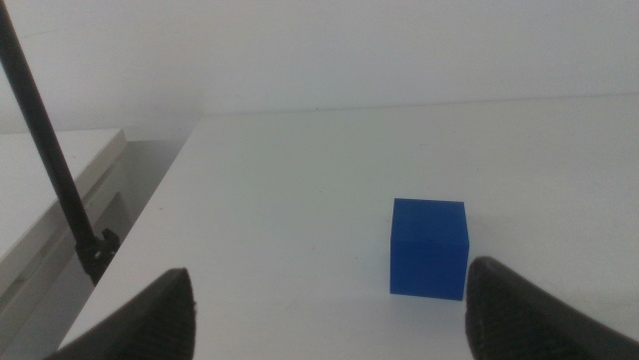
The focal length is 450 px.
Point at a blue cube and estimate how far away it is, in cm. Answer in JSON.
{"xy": [429, 248], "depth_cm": 30.2}
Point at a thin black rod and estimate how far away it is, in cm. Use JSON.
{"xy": [45, 141], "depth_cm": 41.1}
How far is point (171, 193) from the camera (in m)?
0.49
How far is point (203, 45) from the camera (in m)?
0.60
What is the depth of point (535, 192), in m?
0.43
